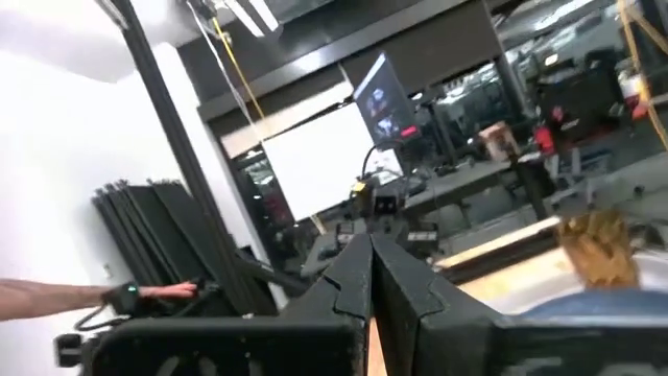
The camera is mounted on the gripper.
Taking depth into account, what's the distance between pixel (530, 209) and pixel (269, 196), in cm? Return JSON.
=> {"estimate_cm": 256}
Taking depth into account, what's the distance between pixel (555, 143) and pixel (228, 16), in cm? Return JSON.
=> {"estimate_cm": 301}
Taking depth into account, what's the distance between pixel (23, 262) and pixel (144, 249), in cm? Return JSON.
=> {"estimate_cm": 80}
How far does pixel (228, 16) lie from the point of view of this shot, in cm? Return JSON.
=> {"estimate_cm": 322}
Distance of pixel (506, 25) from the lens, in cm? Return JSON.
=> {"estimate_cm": 334}
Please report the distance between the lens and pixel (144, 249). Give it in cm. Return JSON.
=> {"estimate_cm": 264}
